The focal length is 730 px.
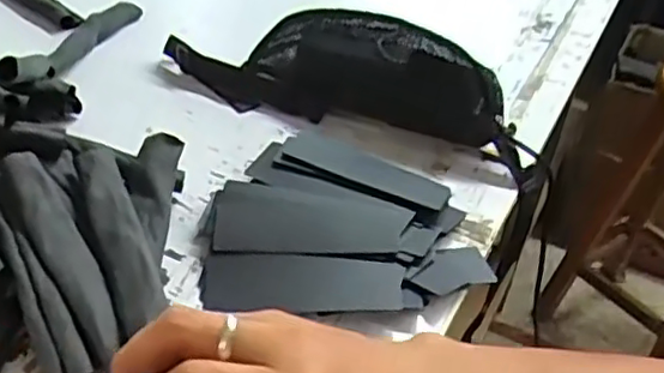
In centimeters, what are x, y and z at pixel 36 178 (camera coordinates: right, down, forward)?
(-22.0, -0.6, 54.2)

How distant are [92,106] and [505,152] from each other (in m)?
0.414

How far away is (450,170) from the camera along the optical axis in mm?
721

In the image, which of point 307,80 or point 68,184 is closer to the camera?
point 68,184

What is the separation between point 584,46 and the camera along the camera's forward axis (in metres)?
0.940

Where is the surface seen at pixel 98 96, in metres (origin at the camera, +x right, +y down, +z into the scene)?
(-0.235, -0.091, 0.734)

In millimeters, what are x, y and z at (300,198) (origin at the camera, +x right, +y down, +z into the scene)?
(-27, 10, 625)

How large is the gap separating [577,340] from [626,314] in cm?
13.4

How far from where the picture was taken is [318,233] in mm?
597

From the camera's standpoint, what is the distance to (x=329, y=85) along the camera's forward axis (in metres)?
0.782

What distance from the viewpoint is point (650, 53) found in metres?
1.684

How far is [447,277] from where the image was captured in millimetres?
587

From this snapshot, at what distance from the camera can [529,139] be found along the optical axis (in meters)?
0.818

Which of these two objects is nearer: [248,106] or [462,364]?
[462,364]

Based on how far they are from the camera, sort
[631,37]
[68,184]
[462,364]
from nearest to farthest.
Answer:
[462,364] < [68,184] < [631,37]

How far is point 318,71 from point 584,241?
95.0 centimetres

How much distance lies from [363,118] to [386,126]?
0.094 feet

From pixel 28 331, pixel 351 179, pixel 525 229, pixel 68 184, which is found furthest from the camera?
pixel 525 229

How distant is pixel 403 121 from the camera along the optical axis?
2.575 ft

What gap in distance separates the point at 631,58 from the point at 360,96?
1076 millimetres

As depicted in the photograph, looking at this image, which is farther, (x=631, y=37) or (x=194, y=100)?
(x=631, y=37)

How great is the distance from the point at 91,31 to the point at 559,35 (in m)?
0.590

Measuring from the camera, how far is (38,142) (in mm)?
575
